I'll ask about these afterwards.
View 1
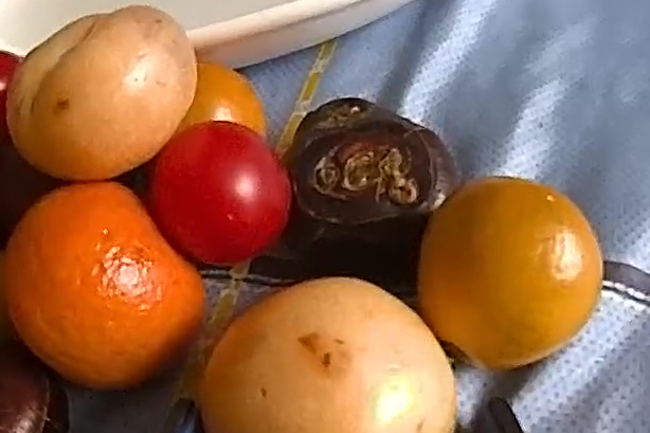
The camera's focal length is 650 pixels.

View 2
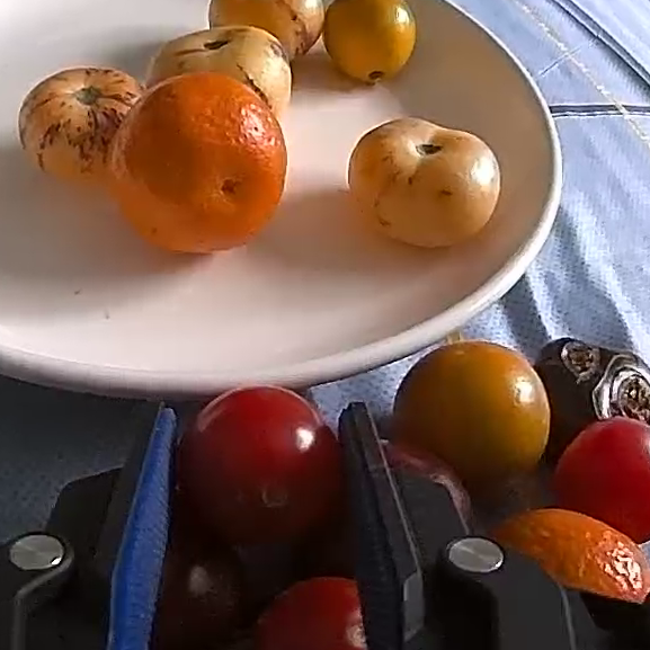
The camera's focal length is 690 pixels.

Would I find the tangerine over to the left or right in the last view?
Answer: left
